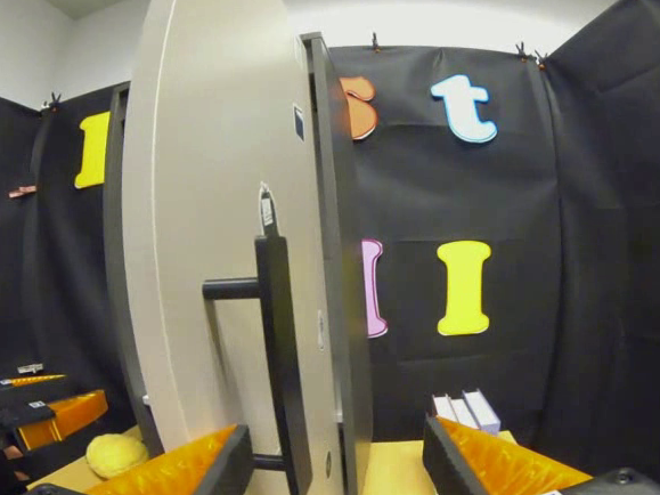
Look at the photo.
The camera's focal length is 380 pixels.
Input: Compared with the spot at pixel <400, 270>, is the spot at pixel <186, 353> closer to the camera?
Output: Yes
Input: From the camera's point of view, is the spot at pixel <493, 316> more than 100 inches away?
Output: No
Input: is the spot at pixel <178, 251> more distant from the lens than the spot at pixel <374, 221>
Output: No
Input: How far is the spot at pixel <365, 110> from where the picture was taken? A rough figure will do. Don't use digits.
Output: Forty-three inches
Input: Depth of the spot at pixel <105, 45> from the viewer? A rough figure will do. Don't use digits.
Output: Fifty inches
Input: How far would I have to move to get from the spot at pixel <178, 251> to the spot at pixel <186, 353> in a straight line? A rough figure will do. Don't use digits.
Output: Two inches
